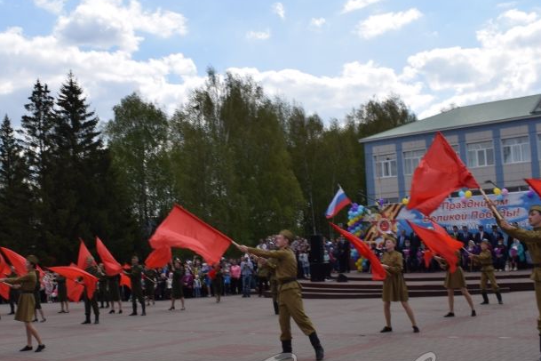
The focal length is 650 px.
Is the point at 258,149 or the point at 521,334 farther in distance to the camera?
the point at 258,149

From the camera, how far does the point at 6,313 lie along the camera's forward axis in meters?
24.6

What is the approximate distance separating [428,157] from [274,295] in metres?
7.98

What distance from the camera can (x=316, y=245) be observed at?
89.2 feet

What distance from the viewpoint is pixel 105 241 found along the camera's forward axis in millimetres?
42139

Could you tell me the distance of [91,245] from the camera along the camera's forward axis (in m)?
42.1

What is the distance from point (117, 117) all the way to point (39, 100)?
6637mm

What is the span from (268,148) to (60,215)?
17329 millimetres

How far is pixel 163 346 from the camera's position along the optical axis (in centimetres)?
1249

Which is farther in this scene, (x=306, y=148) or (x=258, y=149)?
(x=306, y=148)

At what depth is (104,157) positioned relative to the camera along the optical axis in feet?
146

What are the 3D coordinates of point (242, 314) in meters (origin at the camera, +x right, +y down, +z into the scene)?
(-0.84, 3.97, 19.22)

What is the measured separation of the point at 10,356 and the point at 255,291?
63.9 ft

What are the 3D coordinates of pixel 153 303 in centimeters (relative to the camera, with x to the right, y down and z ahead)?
(-477, 501, 2615)

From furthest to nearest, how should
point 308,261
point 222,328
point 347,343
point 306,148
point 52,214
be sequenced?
point 306,148 → point 52,214 → point 308,261 → point 222,328 → point 347,343

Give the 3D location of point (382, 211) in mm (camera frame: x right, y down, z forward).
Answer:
(5031, 1404, 30114)

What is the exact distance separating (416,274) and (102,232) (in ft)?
75.0

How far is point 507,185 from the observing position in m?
50.5

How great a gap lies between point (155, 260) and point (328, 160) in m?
44.4

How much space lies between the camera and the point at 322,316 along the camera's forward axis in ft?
56.4

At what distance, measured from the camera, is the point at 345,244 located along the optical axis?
2979 cm

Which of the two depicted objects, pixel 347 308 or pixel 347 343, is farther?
pixel 347 308

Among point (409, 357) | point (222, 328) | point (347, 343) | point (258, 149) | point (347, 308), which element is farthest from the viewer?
point (258, 149)
